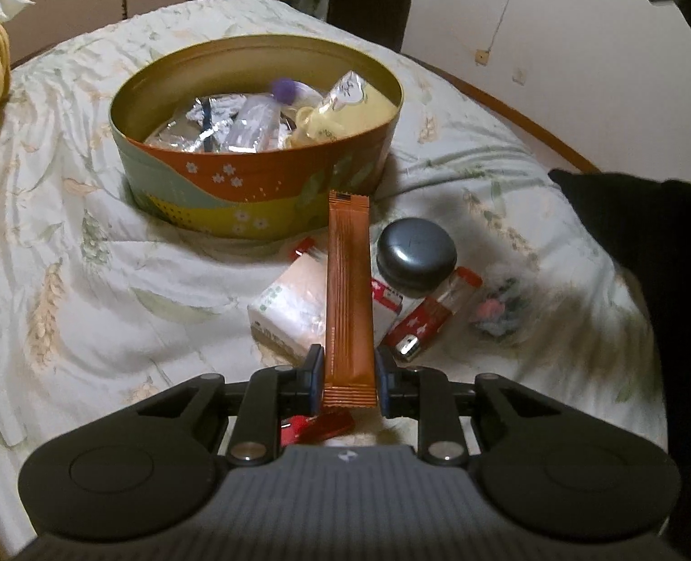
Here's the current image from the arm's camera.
(1) What distance separates the oval tin @ (257, 201) from the camera? No need to be exact. Reply in plain English.
Solution: I'd estimate 8 inches.
(2) In this picture, how far from the camera is the white tissue pack @ (291, 310)? No need to be exact. Reply in plain English.
Solution: I'd estimate 7 inches.
(3) Report the depth value at the grey round lid @ (416, 251). No need to be exact. Reply in plain English.
Solution: It's roughly 9 inches from the lens.
(4) Which is more close to camera, the surface at (257, 452) or the surface at (204, 227)? Reply in plain English.
Solution: Should be the surface at (257, 452).
(5) How far is the surface at (280, 378) from me, looking through this camera? No need to be exact. Reply in plain English.
Solution: It's roughly 4 inches from the lens.
(6) What is the range offset of the surface at (551, 202) behind the floral bedspread @ (80, 256)? No need to be exact. Reply in plain English.
Solution: Around 6 inches deeper.
(7) what is distance of the red lighter @ (420, 328) to the camera
No need to be exact. Reply in plain English.
Solution: I'd estimate 8 inches.
(8) Between the surface at (593, 95) and the surface at (402, 408), which is further from where the shot was taken? Reply in plain English.
Solution: The surface at (593, 95).
